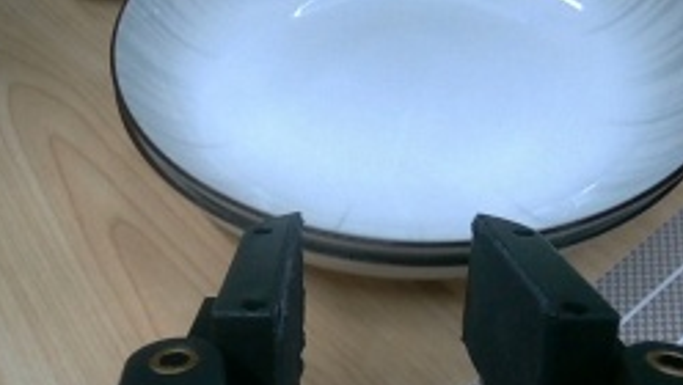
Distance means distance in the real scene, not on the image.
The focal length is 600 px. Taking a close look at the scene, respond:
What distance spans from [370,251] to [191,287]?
0.063 metres

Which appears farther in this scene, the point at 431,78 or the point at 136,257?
the point at 431,78

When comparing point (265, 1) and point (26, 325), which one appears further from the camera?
point (265, 1)

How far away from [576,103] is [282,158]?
0.094 m

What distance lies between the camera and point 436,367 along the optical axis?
148mm

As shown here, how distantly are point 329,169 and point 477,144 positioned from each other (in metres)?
0.046

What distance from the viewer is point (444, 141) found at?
0.189 m

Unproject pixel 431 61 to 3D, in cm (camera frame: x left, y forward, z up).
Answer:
(-3.1, 21.4, 4.5)

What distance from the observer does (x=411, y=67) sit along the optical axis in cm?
21.3

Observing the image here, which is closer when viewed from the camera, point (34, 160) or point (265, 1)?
point (34, 160)

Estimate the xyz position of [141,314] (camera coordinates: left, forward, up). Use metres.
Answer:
(0.055, 0.161, -0.034)

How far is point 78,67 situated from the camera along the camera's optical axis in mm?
236

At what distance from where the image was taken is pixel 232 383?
73mm

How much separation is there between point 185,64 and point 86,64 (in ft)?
0.204

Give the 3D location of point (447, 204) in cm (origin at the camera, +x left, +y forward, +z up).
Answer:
(-3.0, 17.0, -0.4)

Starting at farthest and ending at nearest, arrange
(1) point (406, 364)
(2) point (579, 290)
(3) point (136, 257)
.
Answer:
(3) point (136, 257) → (1) point (406, 364) → (2) point (579, 290)

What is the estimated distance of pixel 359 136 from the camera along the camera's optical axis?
7.58 inches

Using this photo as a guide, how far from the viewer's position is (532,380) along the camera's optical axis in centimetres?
7.4

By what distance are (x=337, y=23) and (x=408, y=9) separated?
28 millimetres

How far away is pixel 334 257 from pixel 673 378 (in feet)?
0.260

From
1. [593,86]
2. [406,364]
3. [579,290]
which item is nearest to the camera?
[579,290]

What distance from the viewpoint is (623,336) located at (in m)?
0.152

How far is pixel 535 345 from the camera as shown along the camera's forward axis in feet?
0.241
